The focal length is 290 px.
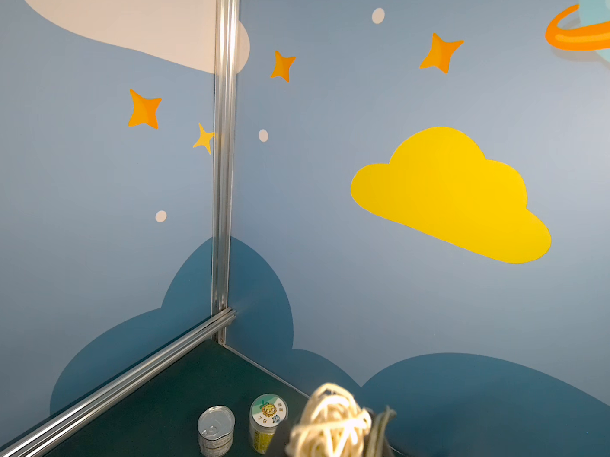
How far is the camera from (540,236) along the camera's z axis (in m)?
0.443

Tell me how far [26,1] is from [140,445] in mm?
691

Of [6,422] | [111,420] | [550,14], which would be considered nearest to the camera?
[550,14]

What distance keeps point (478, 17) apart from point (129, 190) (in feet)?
2.054

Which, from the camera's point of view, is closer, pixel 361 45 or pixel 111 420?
pixel 361 45

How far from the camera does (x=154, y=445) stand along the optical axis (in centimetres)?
58.2

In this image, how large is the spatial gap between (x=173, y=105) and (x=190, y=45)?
4.13 inches

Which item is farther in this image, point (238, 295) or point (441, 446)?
point (238, 295)

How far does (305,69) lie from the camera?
0.575 meters

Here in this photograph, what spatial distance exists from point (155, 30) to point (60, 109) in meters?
0.193

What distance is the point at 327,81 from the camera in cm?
56.0

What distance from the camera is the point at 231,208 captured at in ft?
2.494

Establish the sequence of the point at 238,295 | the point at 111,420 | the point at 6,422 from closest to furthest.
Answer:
the point at 6,422 < the point at 111,420 < the point at 238,295

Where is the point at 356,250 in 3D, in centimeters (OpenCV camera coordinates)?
(11.2, 4.7, 61.3)

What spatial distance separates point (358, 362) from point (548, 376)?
0.377 m

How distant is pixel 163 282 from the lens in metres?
0.689

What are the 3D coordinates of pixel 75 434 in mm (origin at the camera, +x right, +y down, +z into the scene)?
(-459, 387, 578)

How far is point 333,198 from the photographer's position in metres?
0.611

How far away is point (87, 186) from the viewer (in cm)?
50.3

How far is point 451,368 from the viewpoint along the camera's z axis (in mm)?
570

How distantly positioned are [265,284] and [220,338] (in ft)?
0.825

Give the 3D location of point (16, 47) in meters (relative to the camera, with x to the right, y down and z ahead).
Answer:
(-0.348, -0.205, 0.396)

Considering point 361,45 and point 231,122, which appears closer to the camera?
point 361,45
